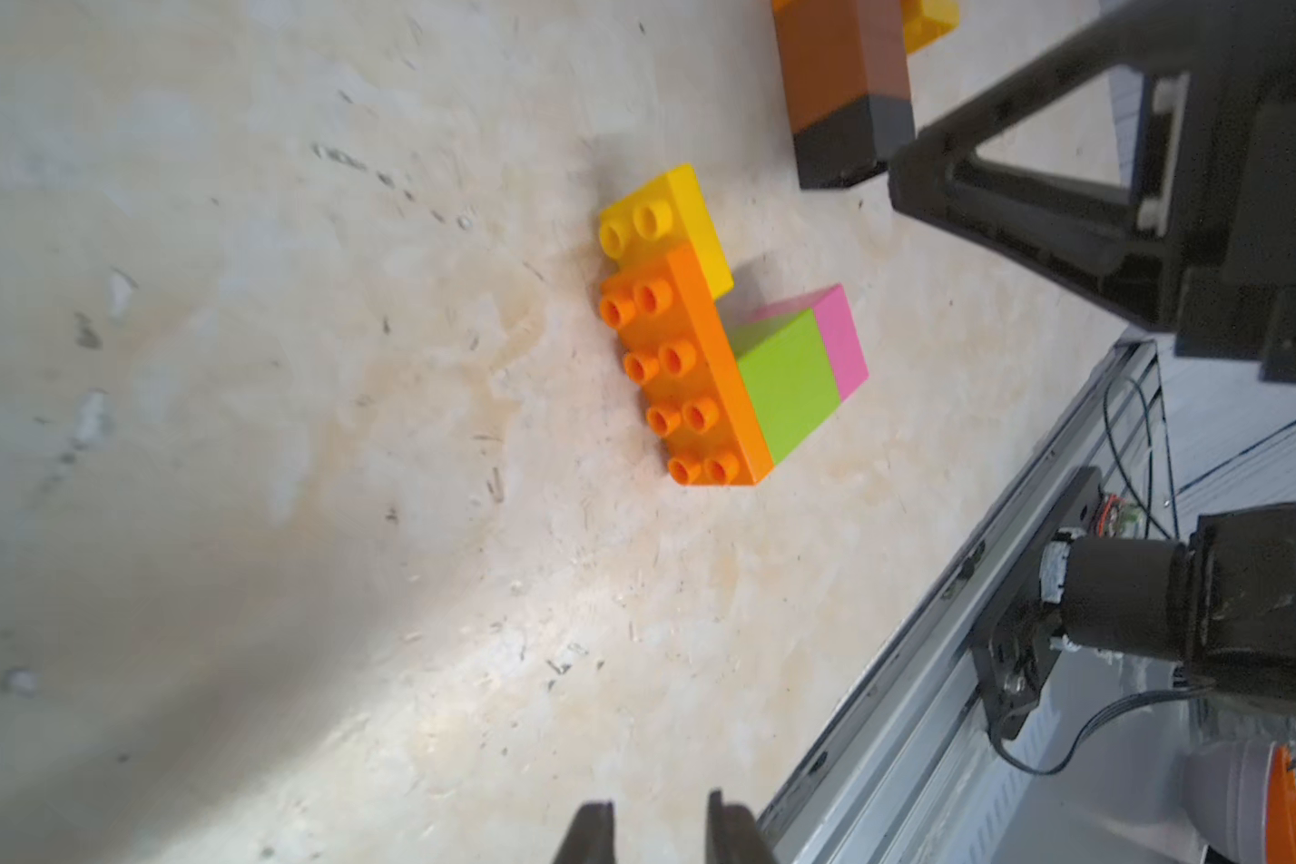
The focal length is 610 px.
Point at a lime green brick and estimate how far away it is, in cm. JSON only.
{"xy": [780, 348], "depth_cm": 17.2}
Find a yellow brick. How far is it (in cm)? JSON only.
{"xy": [658, 220], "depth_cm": 15.2}
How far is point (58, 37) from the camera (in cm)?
10.2
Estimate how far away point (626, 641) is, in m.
0.179
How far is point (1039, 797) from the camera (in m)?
0.379
